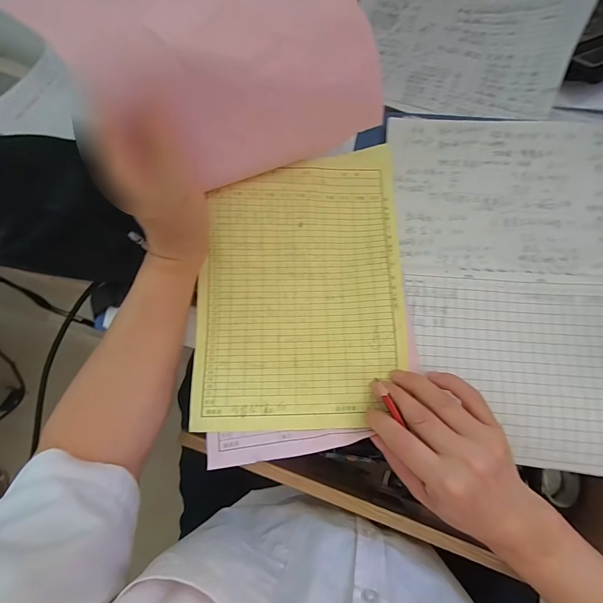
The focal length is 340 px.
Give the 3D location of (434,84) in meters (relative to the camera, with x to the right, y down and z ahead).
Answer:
(0.159, -0.259, 0.400)

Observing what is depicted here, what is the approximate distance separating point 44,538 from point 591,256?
0.49m

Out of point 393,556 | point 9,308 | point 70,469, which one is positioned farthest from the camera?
point 9,308

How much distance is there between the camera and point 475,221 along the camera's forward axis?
1.115 feet

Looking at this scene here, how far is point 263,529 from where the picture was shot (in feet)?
1.06

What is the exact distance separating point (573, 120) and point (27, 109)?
629 millimetres

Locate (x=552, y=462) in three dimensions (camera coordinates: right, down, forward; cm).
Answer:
(21.5, 13.8, 28.7)

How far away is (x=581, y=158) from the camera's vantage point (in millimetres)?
349

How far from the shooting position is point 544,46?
0.38m

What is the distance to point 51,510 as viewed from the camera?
0.22 m

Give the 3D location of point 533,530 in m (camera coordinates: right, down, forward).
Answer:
(0.172, 0.170, 0.249)

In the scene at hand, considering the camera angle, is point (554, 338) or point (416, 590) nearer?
point (416, 590)

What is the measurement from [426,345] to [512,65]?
348 mm

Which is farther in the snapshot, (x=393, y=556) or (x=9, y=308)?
(x=9, y=308)

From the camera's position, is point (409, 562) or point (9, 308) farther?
point (9, 308)

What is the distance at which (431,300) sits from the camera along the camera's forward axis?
1.039ft

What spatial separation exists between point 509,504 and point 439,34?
0.52 metres

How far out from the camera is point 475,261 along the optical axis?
32.7 centimetres

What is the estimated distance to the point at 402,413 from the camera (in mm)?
269

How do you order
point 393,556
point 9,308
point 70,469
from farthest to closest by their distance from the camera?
point 9,308
point 393,556
point 70,469

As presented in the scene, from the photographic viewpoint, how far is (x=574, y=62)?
35.7cm

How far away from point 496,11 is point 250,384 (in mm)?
519

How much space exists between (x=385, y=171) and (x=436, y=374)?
0.21m
